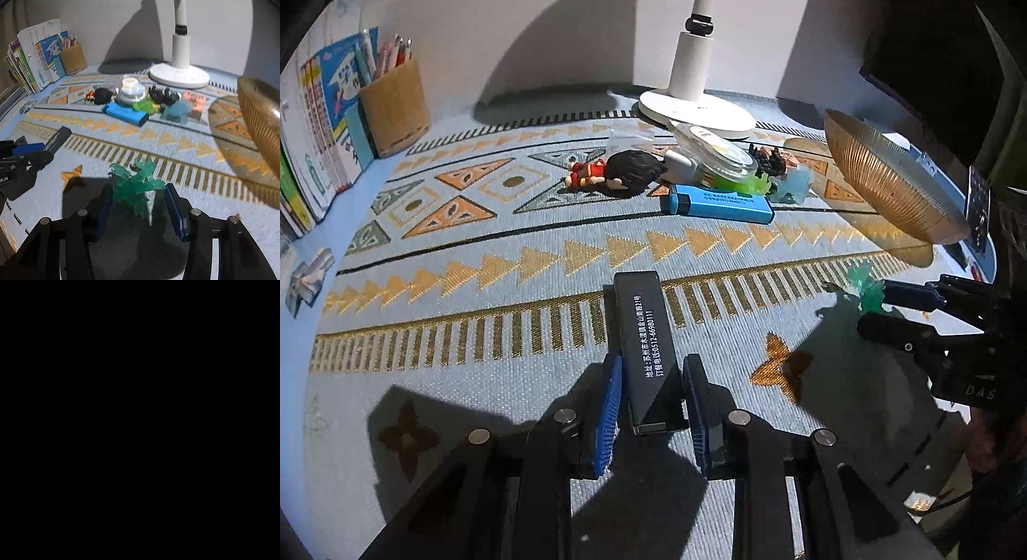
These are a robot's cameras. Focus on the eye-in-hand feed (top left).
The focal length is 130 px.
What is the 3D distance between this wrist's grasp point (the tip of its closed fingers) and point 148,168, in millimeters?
25

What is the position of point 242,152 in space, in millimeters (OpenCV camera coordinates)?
(150, 14, 150)

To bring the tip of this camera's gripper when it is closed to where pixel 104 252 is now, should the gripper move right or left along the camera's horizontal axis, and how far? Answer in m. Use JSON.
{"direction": "left", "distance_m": 0.033}

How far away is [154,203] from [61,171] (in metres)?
0.128

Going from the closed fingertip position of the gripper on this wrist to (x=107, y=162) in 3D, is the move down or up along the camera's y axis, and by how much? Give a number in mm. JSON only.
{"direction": "up", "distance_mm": 21}

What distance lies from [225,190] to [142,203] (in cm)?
9.6

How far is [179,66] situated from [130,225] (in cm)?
37.0

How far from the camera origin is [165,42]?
335 millimetres

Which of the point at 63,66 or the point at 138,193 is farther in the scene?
the point at 63,66

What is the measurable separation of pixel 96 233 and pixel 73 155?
0.446 feet

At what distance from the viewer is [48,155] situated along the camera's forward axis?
160 mm

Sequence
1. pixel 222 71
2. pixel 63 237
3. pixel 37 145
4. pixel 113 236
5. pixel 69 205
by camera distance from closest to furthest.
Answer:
pixel 63 237
pixel 113 236
pixel 69 205
pixel 37 145
pixel 222 71

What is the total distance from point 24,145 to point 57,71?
44.4 cm

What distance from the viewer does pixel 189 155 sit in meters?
0.156

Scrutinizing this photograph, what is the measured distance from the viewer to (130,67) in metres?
0.386

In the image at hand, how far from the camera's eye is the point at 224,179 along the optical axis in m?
0.129

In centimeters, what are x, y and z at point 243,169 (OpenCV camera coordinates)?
(13.8, 3.4, 13.4)

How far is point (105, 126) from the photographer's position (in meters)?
0.204

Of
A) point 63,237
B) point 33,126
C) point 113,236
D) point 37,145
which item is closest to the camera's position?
point 63,237

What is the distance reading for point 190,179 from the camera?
13.5 centimetres

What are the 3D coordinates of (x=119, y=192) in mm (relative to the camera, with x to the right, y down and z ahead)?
(-19, 48, 115)

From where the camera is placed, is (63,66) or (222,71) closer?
(222,71)

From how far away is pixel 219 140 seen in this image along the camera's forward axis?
16.8 cm

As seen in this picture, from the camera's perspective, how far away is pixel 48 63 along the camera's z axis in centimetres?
37.0

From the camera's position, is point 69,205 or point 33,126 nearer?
point 69,205

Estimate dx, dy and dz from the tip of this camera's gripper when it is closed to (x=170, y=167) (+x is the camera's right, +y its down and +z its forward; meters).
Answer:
(0.037, -0.018, 0.022)
